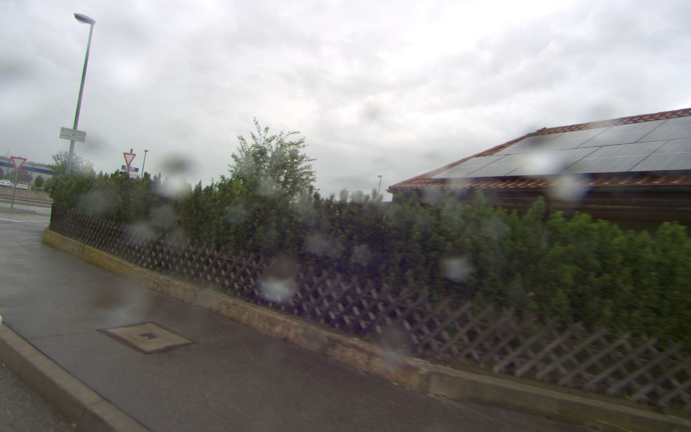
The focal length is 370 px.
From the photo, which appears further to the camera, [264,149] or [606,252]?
[264,149]

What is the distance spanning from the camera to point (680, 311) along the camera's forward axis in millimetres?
3432

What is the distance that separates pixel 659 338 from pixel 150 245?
256 inches

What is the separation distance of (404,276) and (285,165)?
654 centimetres

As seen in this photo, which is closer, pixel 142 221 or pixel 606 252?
pixel 606 252

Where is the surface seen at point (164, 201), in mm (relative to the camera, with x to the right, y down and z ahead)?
(-3073, -239, 6239)

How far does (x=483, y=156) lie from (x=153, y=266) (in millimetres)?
8736

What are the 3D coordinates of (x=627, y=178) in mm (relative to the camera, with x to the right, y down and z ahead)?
(4497, -581, 5860)

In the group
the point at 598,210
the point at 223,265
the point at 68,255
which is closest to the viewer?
the point at 223,265

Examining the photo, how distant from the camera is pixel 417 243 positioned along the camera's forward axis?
3.76m

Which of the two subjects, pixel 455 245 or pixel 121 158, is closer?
pixel 455 245

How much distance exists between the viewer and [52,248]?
843cm

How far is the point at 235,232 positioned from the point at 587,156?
6632 millimetres

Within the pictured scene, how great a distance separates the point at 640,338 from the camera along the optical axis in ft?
11.4

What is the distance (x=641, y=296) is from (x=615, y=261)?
43 cm

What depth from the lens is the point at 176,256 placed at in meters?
6.05

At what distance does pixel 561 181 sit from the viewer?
6491mm

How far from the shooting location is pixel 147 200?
6.62 metres

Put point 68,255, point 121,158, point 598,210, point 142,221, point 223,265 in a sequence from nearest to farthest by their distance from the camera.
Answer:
1. point 223,265
2. point 598,210
3. point 142,221
4. point 68,255
5. point 121,158

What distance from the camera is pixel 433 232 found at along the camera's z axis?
3891mm

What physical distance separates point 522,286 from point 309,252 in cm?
238

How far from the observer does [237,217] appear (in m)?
5.09

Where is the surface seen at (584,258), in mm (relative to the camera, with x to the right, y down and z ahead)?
(2327, 395, 3549)
